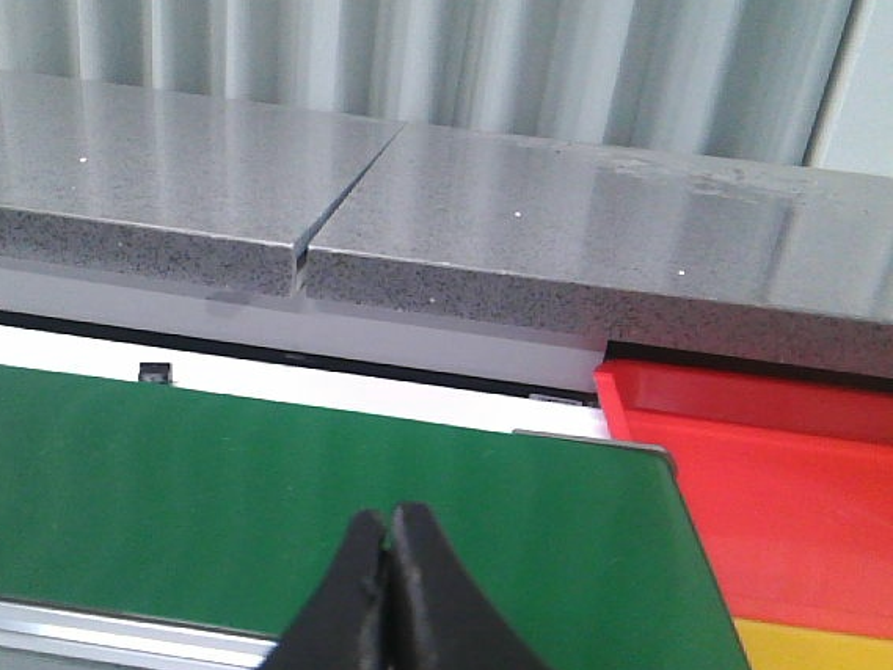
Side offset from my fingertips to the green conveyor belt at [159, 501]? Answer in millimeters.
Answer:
left: 94
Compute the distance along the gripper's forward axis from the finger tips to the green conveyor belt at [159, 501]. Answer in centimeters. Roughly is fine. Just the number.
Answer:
17
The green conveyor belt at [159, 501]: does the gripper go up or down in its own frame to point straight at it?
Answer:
down
